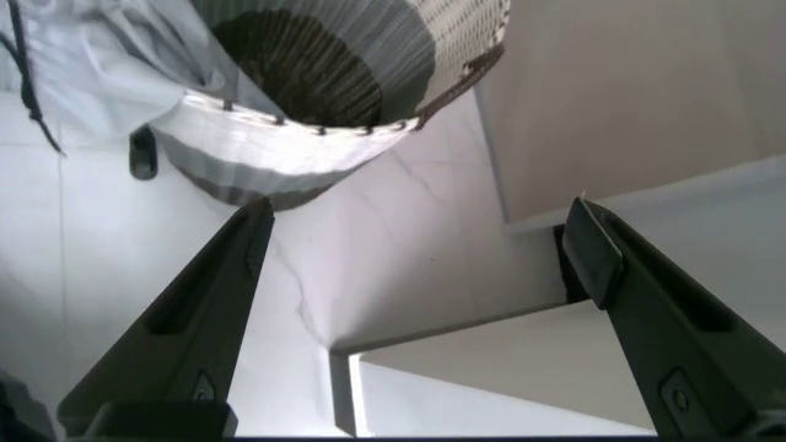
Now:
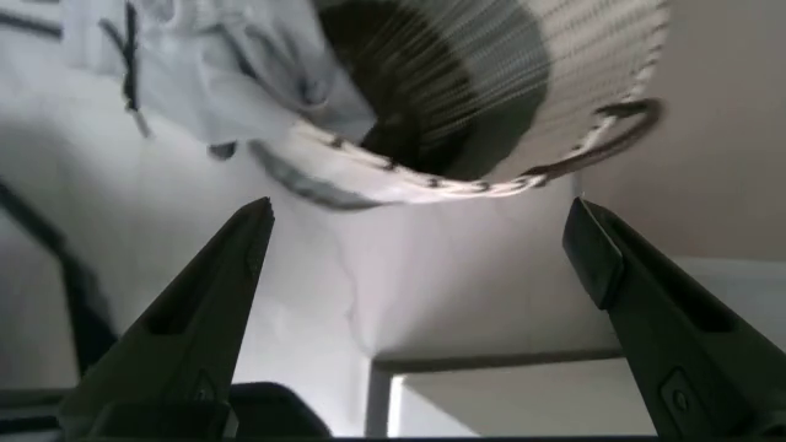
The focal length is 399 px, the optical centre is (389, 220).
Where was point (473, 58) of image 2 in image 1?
[369, 52]
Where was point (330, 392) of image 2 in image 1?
[294, 387]
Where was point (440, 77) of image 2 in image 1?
[345, 75]
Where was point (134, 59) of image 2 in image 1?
[27, 61]
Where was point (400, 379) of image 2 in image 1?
[357, 356]
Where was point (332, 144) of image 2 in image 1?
[223, 108]
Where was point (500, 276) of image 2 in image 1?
[439, 252]
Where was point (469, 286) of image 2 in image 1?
[412, 265]
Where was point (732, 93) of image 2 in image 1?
[597, 55]
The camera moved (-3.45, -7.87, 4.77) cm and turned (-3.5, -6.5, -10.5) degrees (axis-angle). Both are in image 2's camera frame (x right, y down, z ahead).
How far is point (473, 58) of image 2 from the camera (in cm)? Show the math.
In image 1: (369, 52)
Lens distortion: small
With the camera's turn undone = (369, 52) rotated by (3.5, 6.5, 10.5) degrees = (448, 25)
Shift in y = 25 - 58 = -33 px
Pixels from centre = 25 - 220 = -195 px
Depth = (focal length * move down - pixels from centre * move ahead) / shift = (399 * (-7.87) - (-195) * 4.77) / (-33) = (-3140.13 - (-930.15)) / (-33) = -2209.98 / (-33) = 67.0 cm
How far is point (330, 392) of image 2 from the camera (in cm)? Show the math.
In image 1: (294, 387)
Lens distortion: small
With the camera's turn undone = (294, 387) rotated by (3.5, 6.5, 10.5) degrees = (317, 341)
Shift in y = 341 - 392 = -51 px
Pixels from centre = 341 - 220 = 121 px
Depth = (focal length * move down - pixels from centre * move ahead) / shift = (399 * (-7.87) - 121 * 4.77) / (-51) = (-3140.13 - 577.17) / (-51) = -3717.3 / (-51) = 72.9 cm
